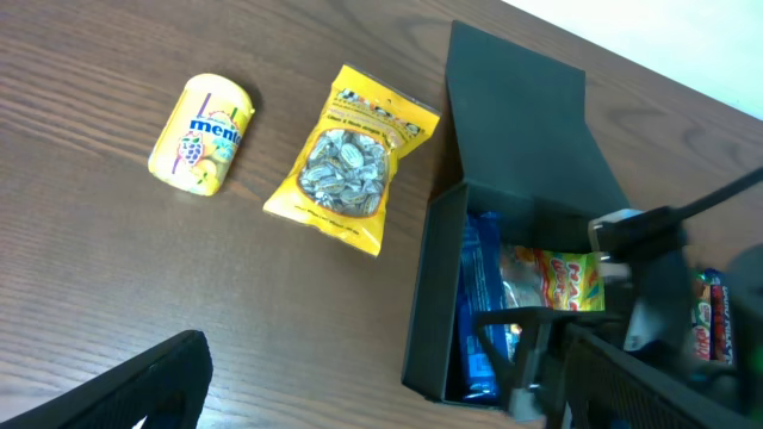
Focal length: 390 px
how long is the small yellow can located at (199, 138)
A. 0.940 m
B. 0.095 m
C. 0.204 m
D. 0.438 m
B. 0.095 m
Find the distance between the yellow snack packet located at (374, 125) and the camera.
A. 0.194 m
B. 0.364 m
B. 0.364 m
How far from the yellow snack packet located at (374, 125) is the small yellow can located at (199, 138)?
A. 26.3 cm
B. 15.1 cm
B. 15.1 cm
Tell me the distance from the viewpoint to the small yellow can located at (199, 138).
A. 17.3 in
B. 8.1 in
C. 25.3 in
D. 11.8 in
D. 11.8 in
